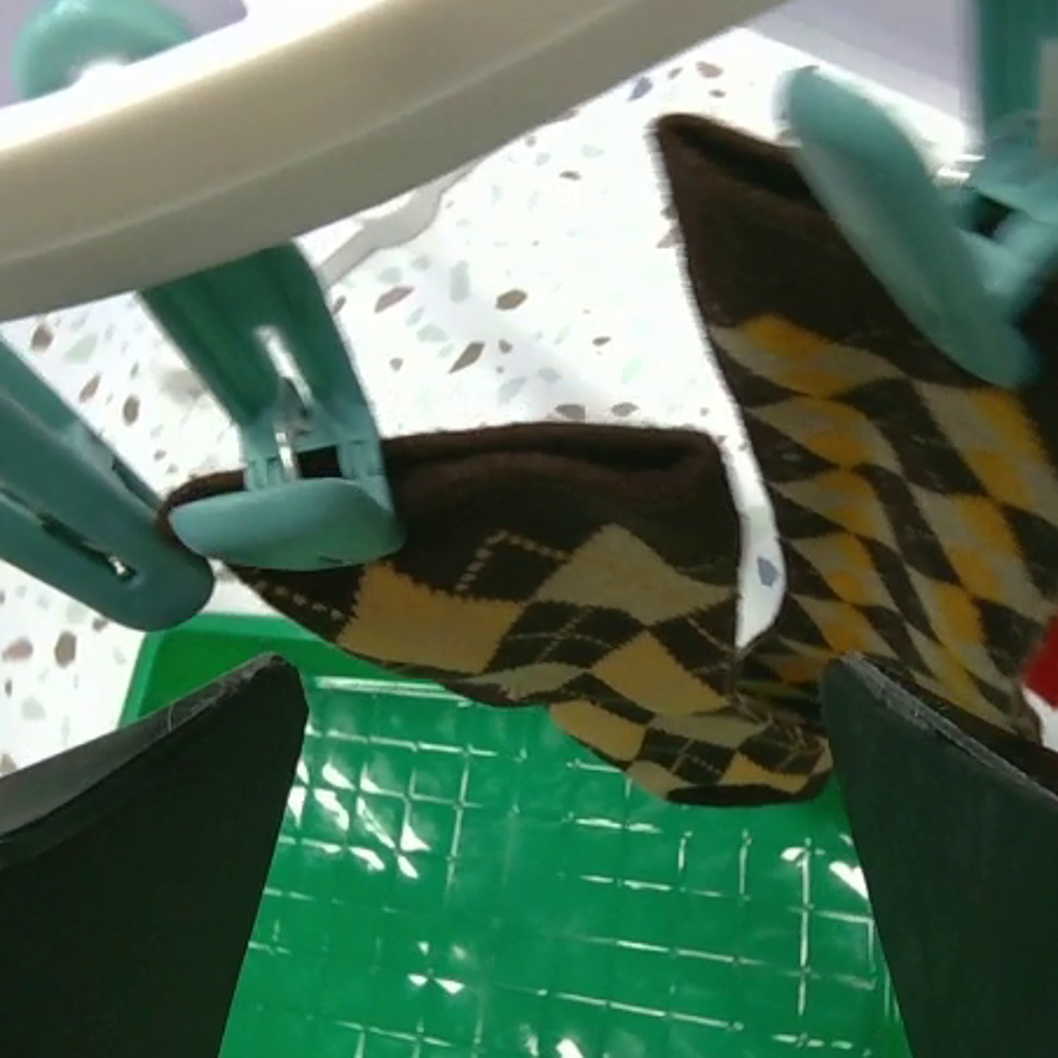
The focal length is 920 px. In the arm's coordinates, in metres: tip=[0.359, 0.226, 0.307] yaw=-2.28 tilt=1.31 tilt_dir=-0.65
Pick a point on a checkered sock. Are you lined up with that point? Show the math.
Checkered sock: at (935, 495)
Going straight down, the gripper lands at: (720, 868)
Error right in the image ≈ 0.062 m
Error up in the image ≈ 0.029 m
Image right, in the arm's axes = (cos(yaw), sin(yaw)) = (cos(-2.28), sin(-2.28)) = (-0.651, -0.759)
Image up, in the arm's axes = (-sin(yaw), cos(yaw)) = (0.759, -0.651)
Move = error right × image right + error up × image up = 0.062 × (-0.651, -0.759) + 0.029 × (0.759, -0.651) = (-0.018, -0.066) m
New position = tip + move = (0.359, 0.226) + (-0.018, -0.066) = (0.341, 0.160) m
Length of the move = √((-0.018)² + (-0.066)²) = 0.068 m
Lined up (within 0.02 m)? 0.068 ≥ 0.02, so no
